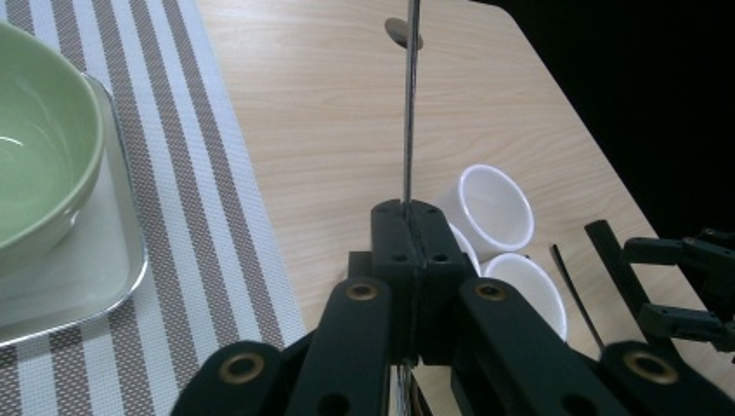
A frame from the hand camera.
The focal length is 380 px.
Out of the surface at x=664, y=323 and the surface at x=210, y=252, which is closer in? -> surface at x=210, y=252
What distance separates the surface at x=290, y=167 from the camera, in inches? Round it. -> 11
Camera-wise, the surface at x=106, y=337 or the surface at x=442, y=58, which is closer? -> surface at x=106, y=337
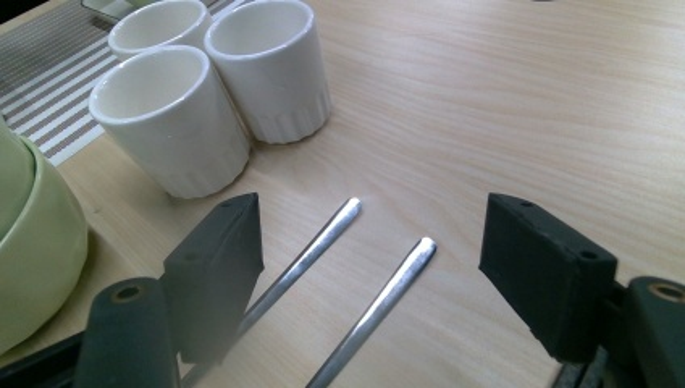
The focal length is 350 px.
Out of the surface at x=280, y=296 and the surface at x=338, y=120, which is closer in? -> surface at x=280, y=296
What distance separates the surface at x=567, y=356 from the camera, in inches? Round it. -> 3
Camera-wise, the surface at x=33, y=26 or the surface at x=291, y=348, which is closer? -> surface at x=291, y=348
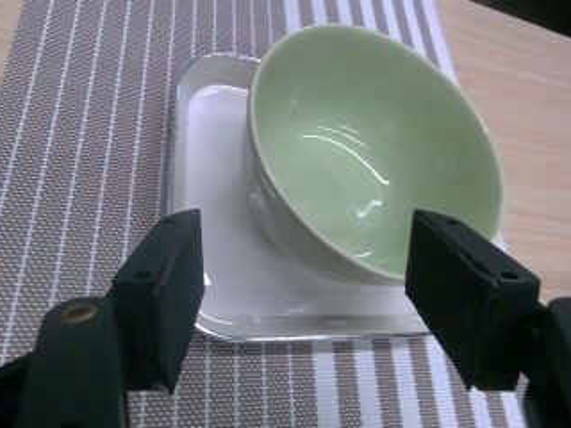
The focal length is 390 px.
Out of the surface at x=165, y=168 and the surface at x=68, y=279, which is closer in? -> surface at x=68, y=279
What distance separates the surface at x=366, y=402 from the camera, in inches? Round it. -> 7
